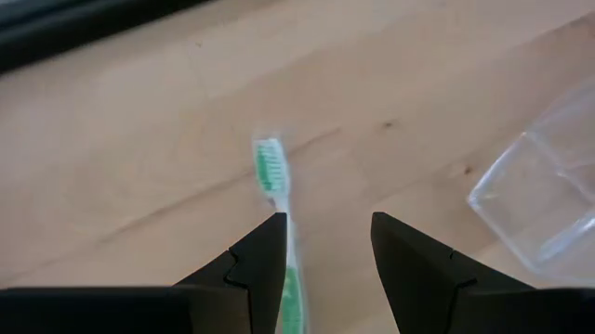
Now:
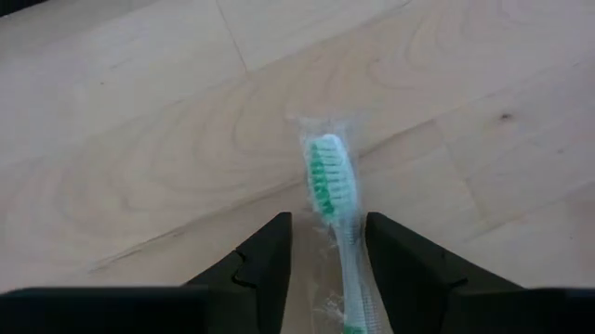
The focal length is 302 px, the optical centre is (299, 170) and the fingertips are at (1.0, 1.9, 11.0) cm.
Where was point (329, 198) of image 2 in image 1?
[270, 180]
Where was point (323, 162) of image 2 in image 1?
[266, 156]
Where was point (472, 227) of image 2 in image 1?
[367, 199]
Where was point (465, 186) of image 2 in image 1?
[362, 172]
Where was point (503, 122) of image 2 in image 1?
[387, 129]
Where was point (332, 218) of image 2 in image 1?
[273, 193]
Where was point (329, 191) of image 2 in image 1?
[270, 176]
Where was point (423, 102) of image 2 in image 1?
[332, 117]
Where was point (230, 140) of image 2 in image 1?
[198, 146]
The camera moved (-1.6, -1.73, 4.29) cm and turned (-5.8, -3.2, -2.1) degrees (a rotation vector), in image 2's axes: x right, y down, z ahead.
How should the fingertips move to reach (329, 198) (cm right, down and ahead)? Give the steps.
In image 1: (270, 180)
Lens distortion: small
Without the rotation = (270, 180) rotated by (5.8, 3.2, 2.1) degrees = (287, 149)
Shift in y = 149 - 198 = -49 px
Pixels from centre = 149 - 170 = -21 px
Depth = (focal length * move down - pixels from centre * move ahead) / shift = (302 * (-1.73) - (-21) * 4.29) / (-49) = (-522.46 - (-90.09)) / (-49) = -432.37 / (-49) = 8.8 cm
Right of the camera = (x - centre x) * depth / focal length = (329 - 299) * 8.8 / 302 = 0.9 cm
Down from the camera = (y - centre y) * depth / focal length = (198 - 170) * 8.8 / 302 = 0.8 cm
Offset = (right, down, depth) - fingertips = (0.9, 0.8, 8.8) - (1.0, 1.9, 11.0) = (-0.1, -1.1, -2.2) cm
Between the fingers? maybe
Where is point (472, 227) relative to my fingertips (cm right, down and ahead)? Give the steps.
In image 1: (367, 199)
Lens distortion: small
Without the rotation = (367, 199) rotated by (5.8, 3.2, 2.1) degrees = (384, 171)
Shift in x = 384 - 472 = -88 px
Pixels from centre = 384 - 299 = 85 px
Depth = (focal length * move right - pixels from centre * move ahead) / shift = (302 * (-1.6) - 85 * 4.29) / (-88) = (-483.2 - 364.65) / (-88) = -847.85 / (-88) = 9.6 cm
Right of the camera = (x - centre x) * depth / focal length = (472 - 299) * 9.6 / 302 = 5.5 cm
Down from the camera = (y - centre y) * depth / focal length = (227 - 170) * 9.6 / 302 = 1.8 cm
Offset = (right, down, depth) - fingertips = (5.5, 1.8, 9.6) - (1.0, 1.9, 11.0) = (4.5, -0.1, -1.4) cm
Between the fingers? maybe
